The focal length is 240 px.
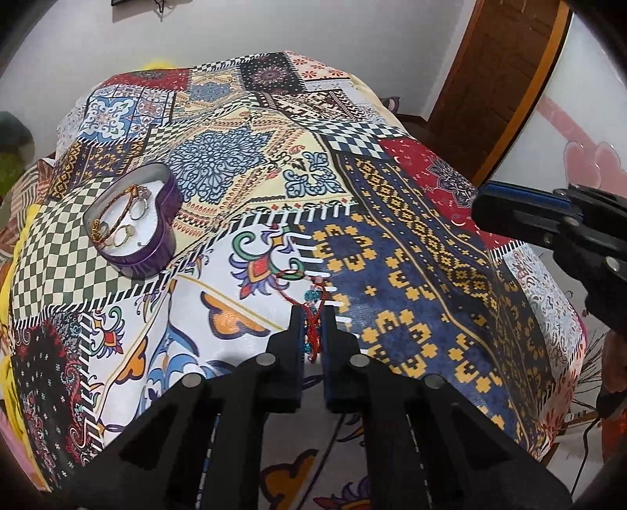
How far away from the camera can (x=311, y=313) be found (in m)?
0.12

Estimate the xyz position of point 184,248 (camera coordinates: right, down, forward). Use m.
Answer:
(-0.104, -0.003, 0.173)

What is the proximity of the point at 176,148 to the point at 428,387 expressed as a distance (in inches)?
12.20

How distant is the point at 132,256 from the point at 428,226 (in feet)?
0.78

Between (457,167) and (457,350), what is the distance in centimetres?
191.5

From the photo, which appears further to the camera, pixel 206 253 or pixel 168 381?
pixel 206 253

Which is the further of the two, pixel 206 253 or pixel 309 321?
pixel 206 253

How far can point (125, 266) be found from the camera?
0.468 feet

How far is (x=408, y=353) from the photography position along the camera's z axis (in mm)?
113

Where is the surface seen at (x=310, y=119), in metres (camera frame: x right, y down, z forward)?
(-0.006, -0.194, 0.314)

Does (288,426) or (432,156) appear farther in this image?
(432,156)

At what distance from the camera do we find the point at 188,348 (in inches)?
4.15

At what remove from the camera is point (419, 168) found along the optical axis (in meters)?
0.26

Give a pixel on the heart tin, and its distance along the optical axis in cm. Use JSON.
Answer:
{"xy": [135, 223], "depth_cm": 15.8}

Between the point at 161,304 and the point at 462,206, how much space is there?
30.5cm

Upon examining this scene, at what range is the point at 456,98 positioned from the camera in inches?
53.94

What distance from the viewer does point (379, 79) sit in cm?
137.0

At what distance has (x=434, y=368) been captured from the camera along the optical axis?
0.10 m

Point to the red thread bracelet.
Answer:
(309, 309)
